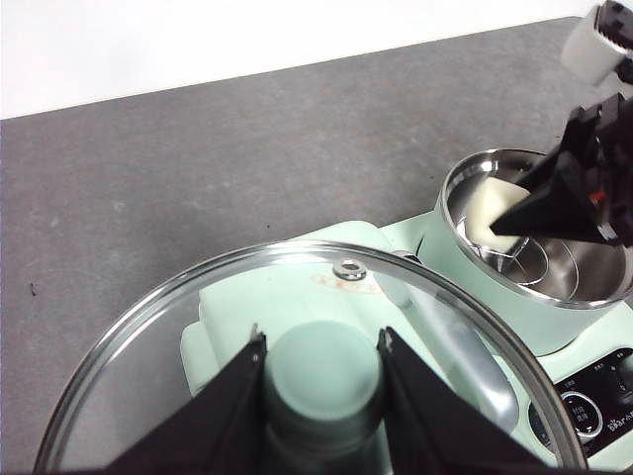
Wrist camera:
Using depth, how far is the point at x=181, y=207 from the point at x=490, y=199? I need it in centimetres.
They're about 32.5 centimetres apart.

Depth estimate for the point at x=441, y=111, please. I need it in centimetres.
About 66.6 centimetres.

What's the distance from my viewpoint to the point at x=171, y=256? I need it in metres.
I'd say 0.460 metres.

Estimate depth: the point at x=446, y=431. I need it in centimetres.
It's 7.5 centimetres away.

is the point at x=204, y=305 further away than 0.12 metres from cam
yes

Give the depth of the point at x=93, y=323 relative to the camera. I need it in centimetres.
It's 40.6 centimetres away.

